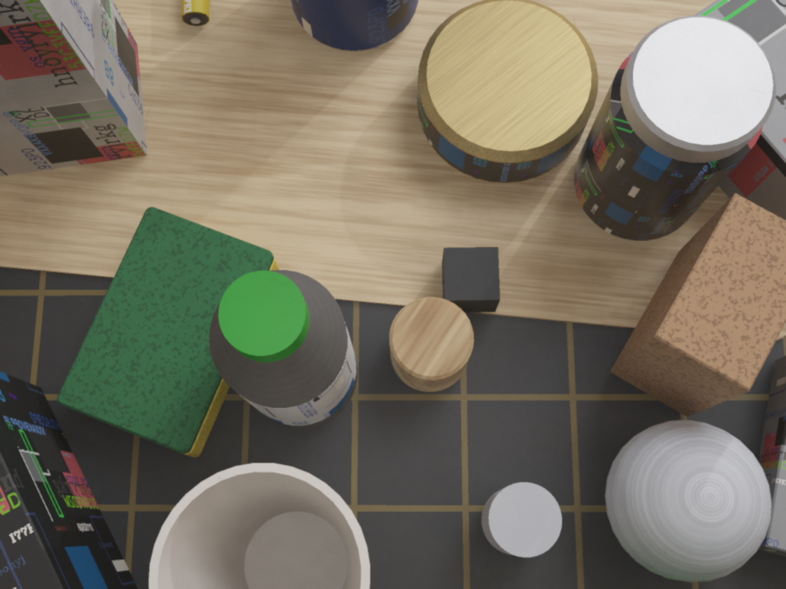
> The cylinder at (522, 520) is how far from the camera, in cm? Reply in plain English.
About 40 cm from the camera.
> Which is at a greater distance from the camera, the can at (506, 90) or the ball at (688, 501)? Reply in plain English.
The can, it's more distant.
> So is the block at (471, 278) further from the camera than 64 cm, would you say? (yes/no)
No
> For the spot at (288, 406) and the spot at (779, 340), whose distance to the camera is larger? Reply in plain English.
Farther: the spot at (779, 340)
> how about the spot at (755, 360), is it farther than 60 cm from the camera
(yes/no)
No
> Hey, which is nearer the camera, the spot at (313, 581) or the spot at (295, 403)? Reply in plain English.
Should be the spot at (295, 403).
> 67 cm: is the spot at (287, 514) farther than that from the camera? (yes/no)
No
